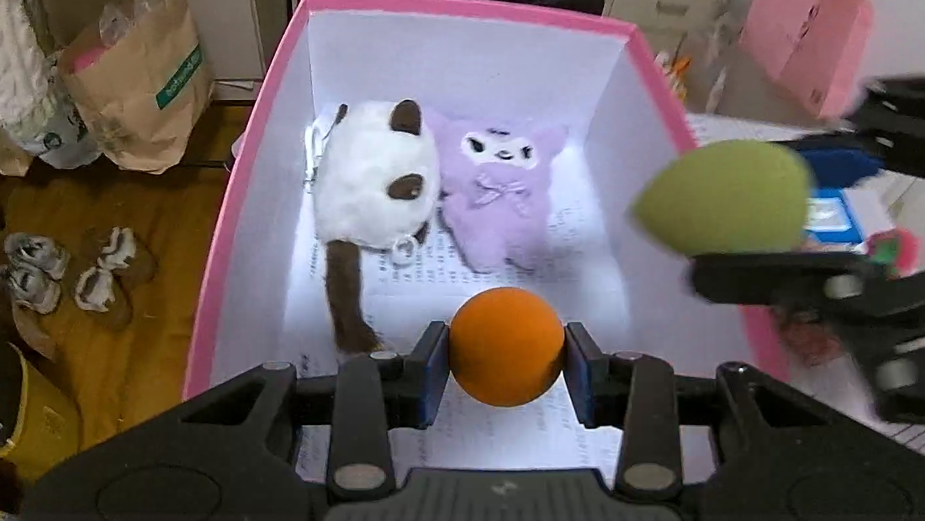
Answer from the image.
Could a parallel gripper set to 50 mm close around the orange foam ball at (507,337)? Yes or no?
yes
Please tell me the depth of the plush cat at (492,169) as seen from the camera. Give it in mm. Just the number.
292
